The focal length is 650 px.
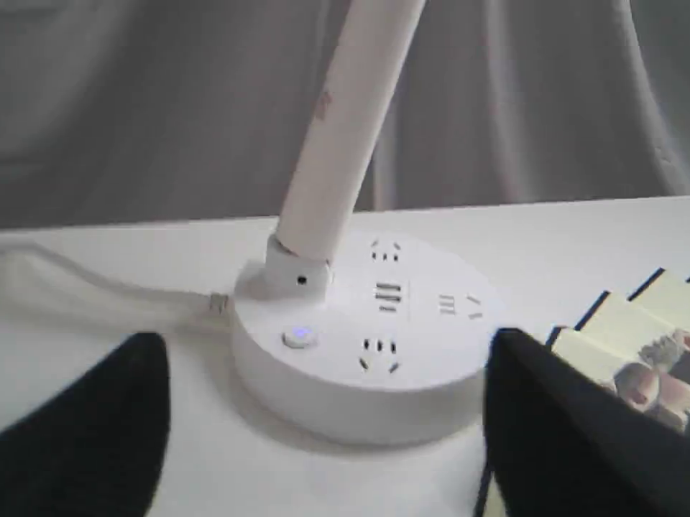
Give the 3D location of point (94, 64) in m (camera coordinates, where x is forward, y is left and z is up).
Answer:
(1.042, 0.413, 0.319)

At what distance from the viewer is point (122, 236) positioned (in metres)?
0.431

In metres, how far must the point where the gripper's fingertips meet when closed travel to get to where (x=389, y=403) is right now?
0.175

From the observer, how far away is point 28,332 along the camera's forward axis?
1.120 ft

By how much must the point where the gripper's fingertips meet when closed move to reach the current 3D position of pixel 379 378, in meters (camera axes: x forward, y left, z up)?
(0.172, -0.019, -0.031)

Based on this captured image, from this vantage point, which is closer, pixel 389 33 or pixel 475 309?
pixel 389 33

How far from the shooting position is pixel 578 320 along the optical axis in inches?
15.96

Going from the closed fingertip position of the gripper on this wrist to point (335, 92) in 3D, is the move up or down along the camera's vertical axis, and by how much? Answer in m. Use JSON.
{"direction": "up", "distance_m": 0.098}

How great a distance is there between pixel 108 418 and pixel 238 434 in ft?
0.720

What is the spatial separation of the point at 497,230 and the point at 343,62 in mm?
254

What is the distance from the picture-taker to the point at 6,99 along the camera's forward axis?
1.044m

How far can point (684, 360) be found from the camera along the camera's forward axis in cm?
37.6

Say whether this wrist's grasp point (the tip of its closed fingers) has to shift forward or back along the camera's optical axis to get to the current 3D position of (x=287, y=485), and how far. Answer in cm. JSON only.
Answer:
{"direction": "forward", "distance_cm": 15.5}

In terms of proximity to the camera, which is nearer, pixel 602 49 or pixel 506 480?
pixel 506 480

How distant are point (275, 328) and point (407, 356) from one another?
6.5 cm

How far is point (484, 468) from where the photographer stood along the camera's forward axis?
0.298 meters

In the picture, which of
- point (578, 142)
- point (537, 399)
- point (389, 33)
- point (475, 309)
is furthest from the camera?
point (578, 142)

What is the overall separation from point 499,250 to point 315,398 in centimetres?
23.1

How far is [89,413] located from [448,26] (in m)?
1.115

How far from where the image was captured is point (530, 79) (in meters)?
1.177

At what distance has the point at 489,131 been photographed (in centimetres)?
121.2

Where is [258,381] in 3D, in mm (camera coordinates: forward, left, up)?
(312, 41, -59)

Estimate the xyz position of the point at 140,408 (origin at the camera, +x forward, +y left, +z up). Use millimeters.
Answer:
(100, 31, -23)

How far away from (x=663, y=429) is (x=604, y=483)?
0.044ft

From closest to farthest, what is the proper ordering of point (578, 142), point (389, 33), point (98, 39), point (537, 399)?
point (537, 399)
point (389, 33)
point (98, 39)
point (578, 142)

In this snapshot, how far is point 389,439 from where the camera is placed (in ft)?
0.982
